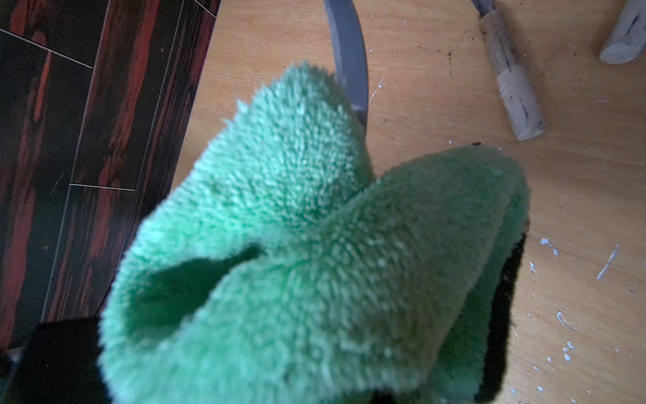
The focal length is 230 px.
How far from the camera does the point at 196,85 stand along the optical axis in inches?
23.96

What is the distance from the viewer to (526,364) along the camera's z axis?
0.212 m

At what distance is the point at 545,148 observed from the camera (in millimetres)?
218

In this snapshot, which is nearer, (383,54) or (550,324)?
(550,324)

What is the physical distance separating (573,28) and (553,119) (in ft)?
0.274

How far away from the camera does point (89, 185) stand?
50.8 centimetres

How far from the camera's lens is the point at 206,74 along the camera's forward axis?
526 millimetres

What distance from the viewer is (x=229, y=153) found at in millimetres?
50

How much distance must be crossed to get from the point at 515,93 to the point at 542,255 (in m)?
0.146

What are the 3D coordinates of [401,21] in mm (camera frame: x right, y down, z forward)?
(102, -223, 302)

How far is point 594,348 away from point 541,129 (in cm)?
18.1

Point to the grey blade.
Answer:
[350, 59]

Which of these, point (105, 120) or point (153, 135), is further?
point (153, 135)

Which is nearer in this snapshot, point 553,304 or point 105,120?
point 553,304

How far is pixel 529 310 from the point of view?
21.4cm

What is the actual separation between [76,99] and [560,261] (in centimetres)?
78.6

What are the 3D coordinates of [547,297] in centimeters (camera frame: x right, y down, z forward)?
(20.4, 8.4, 20.8)

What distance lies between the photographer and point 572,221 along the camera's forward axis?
8.02 inches
